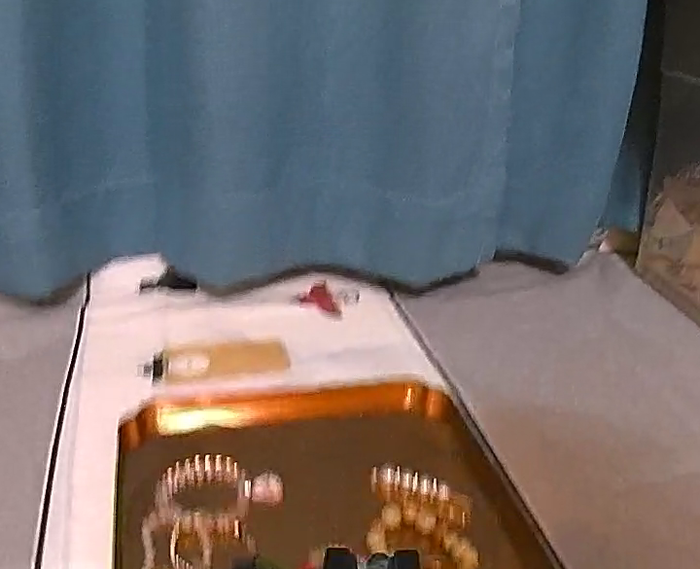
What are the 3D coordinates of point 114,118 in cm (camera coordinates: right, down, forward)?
(-23.3, -17.6, 55.6)

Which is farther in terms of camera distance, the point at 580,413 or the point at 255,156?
the point at 255,156

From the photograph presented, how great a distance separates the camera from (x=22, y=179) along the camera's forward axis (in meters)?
0.508

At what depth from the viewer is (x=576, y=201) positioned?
65.4cm

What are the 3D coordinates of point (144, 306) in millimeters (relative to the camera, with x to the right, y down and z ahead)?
(-211, 17, 593)

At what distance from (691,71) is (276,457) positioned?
0.617 m

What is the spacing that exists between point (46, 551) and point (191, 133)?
376mm

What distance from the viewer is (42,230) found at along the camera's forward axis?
1.764 feet

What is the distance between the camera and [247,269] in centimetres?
59.2

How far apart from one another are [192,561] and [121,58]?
462 millimetres

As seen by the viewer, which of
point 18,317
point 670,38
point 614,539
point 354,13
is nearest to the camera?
point 614,539

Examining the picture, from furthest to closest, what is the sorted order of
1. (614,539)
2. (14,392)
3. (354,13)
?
1. (354,13)
2. (14,392)
3. (614,539)

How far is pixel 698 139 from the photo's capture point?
0.600 meters

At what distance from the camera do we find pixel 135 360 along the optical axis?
1.655 feet

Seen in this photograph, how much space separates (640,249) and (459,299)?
0.303 m

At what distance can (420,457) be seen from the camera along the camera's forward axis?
41.4 cm

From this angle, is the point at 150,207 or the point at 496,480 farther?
the point at 150,207

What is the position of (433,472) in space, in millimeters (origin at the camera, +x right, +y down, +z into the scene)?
(58, 130, 399)

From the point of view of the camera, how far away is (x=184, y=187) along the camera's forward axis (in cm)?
56.3

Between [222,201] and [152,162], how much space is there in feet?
0.335

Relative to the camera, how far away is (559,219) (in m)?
0.670

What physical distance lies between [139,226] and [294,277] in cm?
18.0

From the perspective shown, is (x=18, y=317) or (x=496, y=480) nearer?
(x=496, y=480)
